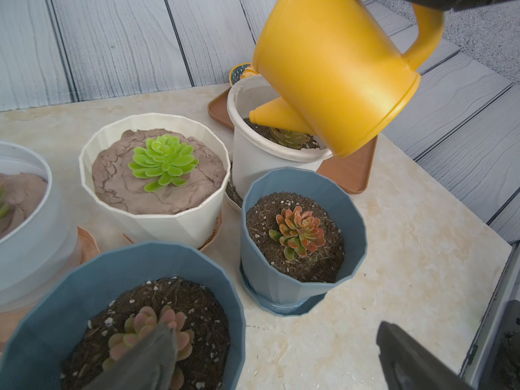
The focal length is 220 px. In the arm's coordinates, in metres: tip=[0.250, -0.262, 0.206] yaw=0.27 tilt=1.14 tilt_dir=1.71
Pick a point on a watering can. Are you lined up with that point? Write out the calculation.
Watering can: pixel (331, 77)
Going straight down, the gripper lands at: (241, 352)
Offset right in the image ≈ 0.038 m
Offset up in the image ≈ 0.151 m
Image right, in the arm's axes = (cos(yaw), sin(yaw)) = (cos(0.27), sin(0.27)) = (0.964, 0.267)
Image up, in the arm's axes = (-sin(yaw), cos(yaw)) = (-0.267, 0.964)
Move = offset right × image right + offset up × image up = 0.038 × (0.964, 0.267) + 0.151 × (-0.267, 0.964) = (-0.004, 0.156) m
New position = tip + move = (0.250, -0.262) + (-0.004, 0.156) = (0.246, -0.106) m
Distance to move = √((-0.004)² + 0.156²) = 0.156 m
Lined up (within 0.02 m)? 0.156 ≥ 0.02, so no
